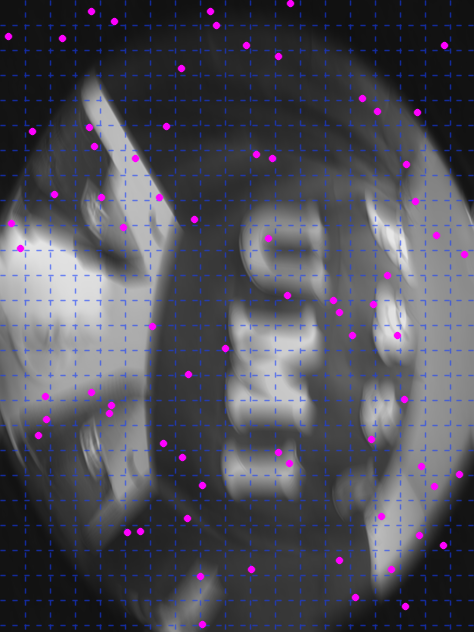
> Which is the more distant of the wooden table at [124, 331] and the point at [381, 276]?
the point at [381, 276]
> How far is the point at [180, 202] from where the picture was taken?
0.76 m
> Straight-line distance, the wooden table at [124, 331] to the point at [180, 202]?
0.59 m
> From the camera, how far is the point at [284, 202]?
0.66 m
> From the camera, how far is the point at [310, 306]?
0.58 m
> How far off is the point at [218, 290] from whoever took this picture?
0.64 m
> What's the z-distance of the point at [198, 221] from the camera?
0.71 m
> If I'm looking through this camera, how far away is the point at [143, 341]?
0.59 m
